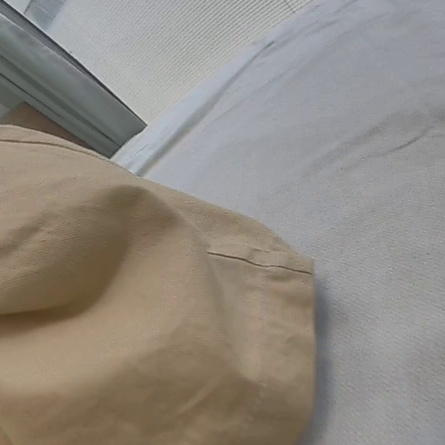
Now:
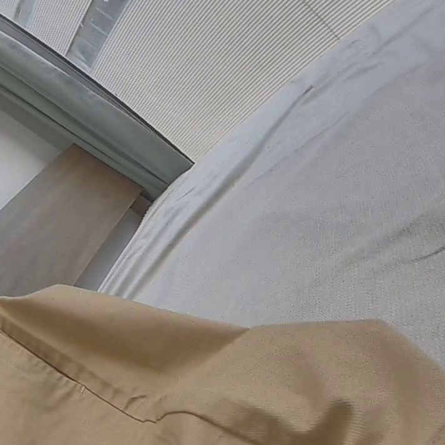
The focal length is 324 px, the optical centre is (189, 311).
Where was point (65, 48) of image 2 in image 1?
[22, 7]
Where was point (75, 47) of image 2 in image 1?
[31, 9]
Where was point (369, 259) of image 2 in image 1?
[337, 159]
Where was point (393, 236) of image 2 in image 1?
[362, 137]
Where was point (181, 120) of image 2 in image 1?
[136, 80]
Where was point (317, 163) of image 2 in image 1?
[279, 97]
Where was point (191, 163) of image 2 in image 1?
[144, 124]
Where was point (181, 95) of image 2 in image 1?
[138, 55]
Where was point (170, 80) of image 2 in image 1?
[128, 39]
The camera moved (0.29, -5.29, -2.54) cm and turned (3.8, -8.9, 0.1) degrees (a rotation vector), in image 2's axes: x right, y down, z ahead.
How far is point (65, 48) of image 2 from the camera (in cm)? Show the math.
In image 1: (22, 7)
Lens distortion: too large to triangulate
Depth ≈ 110.0 cm
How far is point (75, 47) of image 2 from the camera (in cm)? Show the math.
In image 1: (31, 9)
Lens distortion: too large to triangulate
Depth ≈ 108.3 cm
